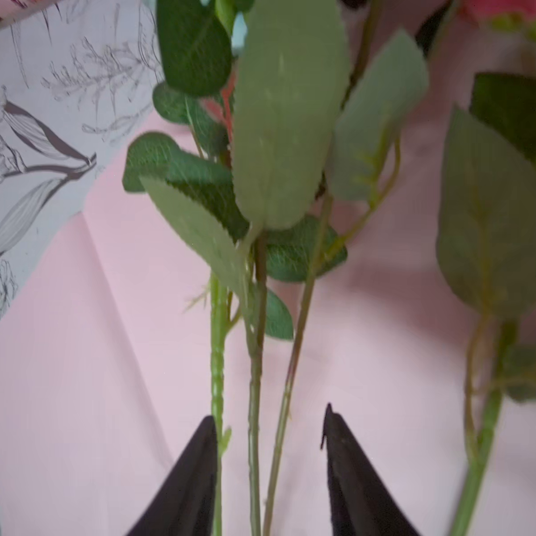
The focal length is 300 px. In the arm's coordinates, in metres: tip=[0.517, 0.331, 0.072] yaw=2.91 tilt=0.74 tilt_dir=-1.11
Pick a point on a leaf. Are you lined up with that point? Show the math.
Leaf: at (499, 226)
Going straight down, the gripper lands at: (324, 384)
Gap right in the image ≈ 0.065 m
Gap up in the image ≈ 0.060 m
Image right, in the arm's axes = (cos(yaw), sin(yaw)) = (cos(2.91), sin(2.91)) = (-0.973, 0.230)
Image up, in the arm's axes = (-sin(yaw), cos(yaw)) = (-0.230, -0.973)
Move = gap right * image right + gap up * image up = 0.065 * (-0.973, 0.230) + 0.060 * (-0.230, -0.973) = (-0.077, -0.043) m
Target = tip + move = (0.517, 0.331) + (-0.077, -0.043) = (0.440, 0.288) m
Distance to move = sqrt((-0.077)^2 + (-0.043)^2) = 0.088 m
Lined up (within 0.02 m)? 0.088 >= 0.02, so no
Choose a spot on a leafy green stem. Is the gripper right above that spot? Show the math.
Leafy green stem: at (472, 483)
Going straight down, the gripper lands at: (324, 384)
Gap right in the image ≈ 0.057 m
Gap up in the image ≈ -0.025 m
Image right, in the arm's axes = (cos(yaw), sin(yaw)) = (cos(2.91), sin(2.91)) = (-0.973, 0.230)
Image up, in the arm's axes = (-sin(yaw), cos(yaw)) = (-0.230, -0.973)
Move = gap right * image right + gap up * image up = 0.057 * (-0.973, 0.230) + (-0.025) * (-0.230, -0.973) = (-0.050, 0.037) m
Target = tip + move = (0.517, 0.331) + (-0.050, 0.037) = (0.467, 0.368) m
Distance to move = sqrt((-0.050)^2 + 0.037^2) = 0.062 m
Lined up (within 0.02 m)? 0.062 >= 0.02, so no
